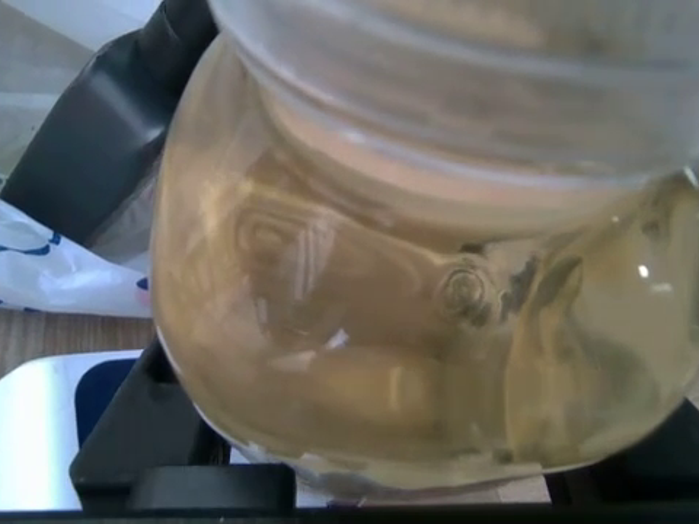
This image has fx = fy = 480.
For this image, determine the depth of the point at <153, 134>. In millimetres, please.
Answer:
156 millimetres
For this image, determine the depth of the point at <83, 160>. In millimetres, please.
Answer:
161 millimetres
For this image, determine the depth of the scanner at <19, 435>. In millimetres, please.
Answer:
129 millimetres
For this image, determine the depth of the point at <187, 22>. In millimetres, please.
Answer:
151 millimetres
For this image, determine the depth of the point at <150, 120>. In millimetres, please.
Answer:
155 millimetres
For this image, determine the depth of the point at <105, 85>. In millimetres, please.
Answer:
151 millimetres
